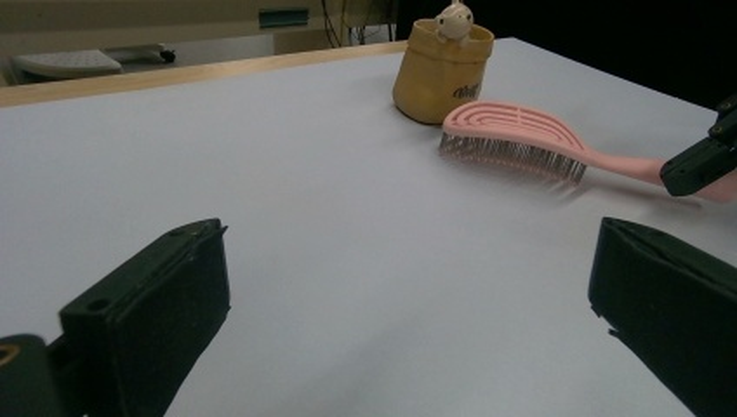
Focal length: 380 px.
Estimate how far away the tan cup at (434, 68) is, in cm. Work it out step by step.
Real size ≈ 7.3 cm
Edge pixels: (404, 59), (480, 83)
Apparent size = √((480 - 404)² + (83 - 59)²) = 80 px
Depth = focal length × real size / apparent size = 380 × 7.3 / 80 = 34.7 cm
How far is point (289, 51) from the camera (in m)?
1.972
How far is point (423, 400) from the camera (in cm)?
15.6
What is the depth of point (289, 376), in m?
0.157
